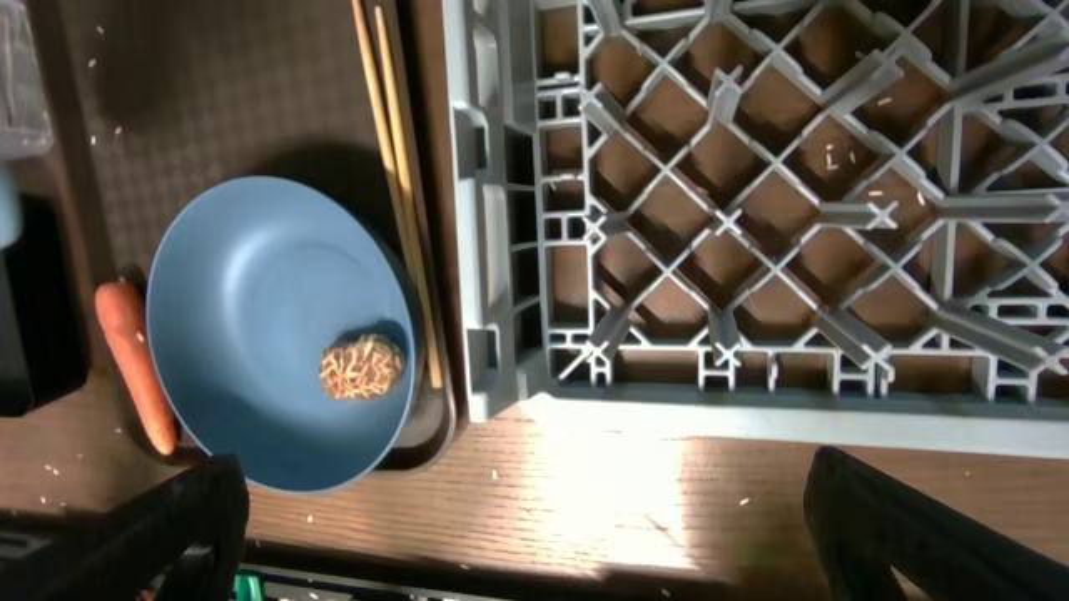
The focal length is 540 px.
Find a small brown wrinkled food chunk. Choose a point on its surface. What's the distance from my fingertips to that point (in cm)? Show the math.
Where the fingertips would meet: at (528, 496), depth: about 9.5 cm
Small brown wrinkled food chunk: at (361, 366), depth: about 34.5 cm
Ahead = object depth - fingertip depth = 34.5 - 9.5 = 25.0 cm
Right of the fingertips: about -10.6 cm
Down from the fingertips: about 0.9 cm
Total distance = sqrt(ahead^2 + right^2 + down^2) = sqrt(25.0^2 + (-10.6)^2 + 0.9^2) = 27.2 cm
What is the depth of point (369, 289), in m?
0.36
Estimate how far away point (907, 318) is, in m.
0.27
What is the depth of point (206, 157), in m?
0.39
